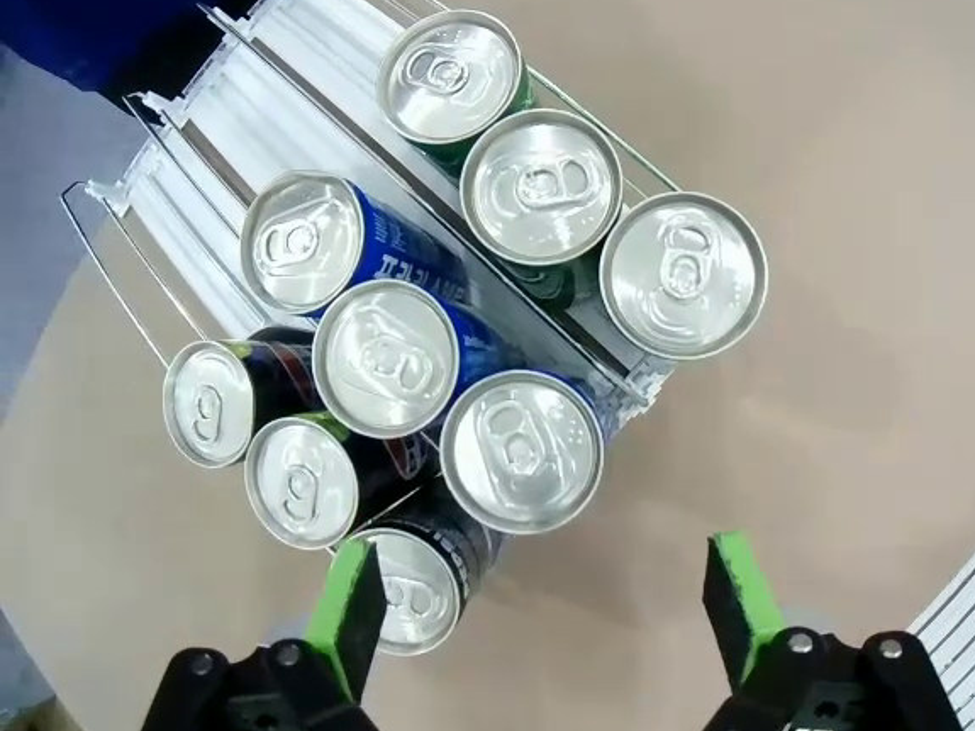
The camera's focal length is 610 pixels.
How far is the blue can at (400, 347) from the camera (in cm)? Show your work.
True size ≈ 5.1 cm
Endpoints: (356, 286), (446, 411)
Size in pixels = √((446 − 356)² + (411 − 286)²) = 154 px
Distance = focal length × true size / size in pixels = 610 × 5.1 / 154 = 20.2 cm
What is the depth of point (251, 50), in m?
0.350
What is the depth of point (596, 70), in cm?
32.5
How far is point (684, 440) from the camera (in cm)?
32.2
